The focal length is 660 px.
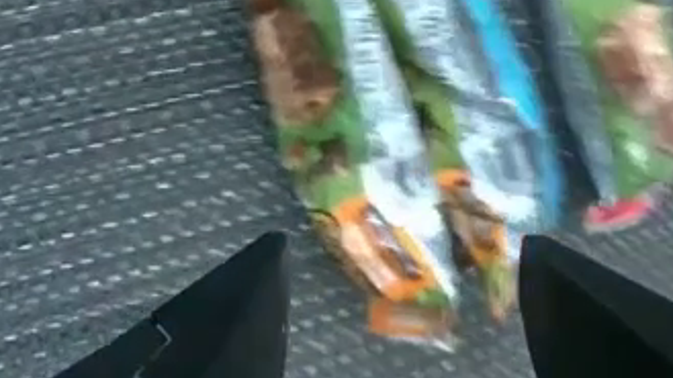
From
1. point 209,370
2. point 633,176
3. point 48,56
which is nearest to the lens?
point 209,370

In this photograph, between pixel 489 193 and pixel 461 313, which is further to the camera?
pixel 461 313

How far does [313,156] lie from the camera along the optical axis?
0.541 ft

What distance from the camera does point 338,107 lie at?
159 mm

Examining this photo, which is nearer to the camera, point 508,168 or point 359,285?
point 508,168

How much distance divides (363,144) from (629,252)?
111mm

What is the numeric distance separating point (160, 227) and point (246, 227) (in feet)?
0.075

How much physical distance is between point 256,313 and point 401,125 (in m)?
0.094

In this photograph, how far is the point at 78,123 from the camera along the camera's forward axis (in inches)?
6.54

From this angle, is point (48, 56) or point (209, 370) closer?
point (209, 370)

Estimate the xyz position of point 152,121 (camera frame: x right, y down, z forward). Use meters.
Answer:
(-0.047, -0.018, 0.171)

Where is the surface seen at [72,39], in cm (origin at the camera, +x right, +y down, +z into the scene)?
(-6.5, -3.7, 16.1)

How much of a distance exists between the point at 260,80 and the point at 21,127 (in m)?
0.060

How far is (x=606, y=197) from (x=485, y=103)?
0.167ft

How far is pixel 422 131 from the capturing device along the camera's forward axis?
0.174 m

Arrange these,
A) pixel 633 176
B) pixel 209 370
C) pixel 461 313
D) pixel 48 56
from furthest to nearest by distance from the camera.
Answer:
1. pixel 461 313
2. pixel 633 176
3. pixel 48 56
4. pixel 209 370

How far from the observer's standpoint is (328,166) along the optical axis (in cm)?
16.5

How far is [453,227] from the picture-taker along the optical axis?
0.184 m

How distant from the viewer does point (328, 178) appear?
0.166 m

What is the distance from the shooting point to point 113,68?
16.5 cm

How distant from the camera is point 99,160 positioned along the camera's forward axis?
0.558ft

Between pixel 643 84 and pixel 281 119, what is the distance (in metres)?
0.099

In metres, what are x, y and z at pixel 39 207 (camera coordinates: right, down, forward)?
(-0.075, 0.005, 0.169)
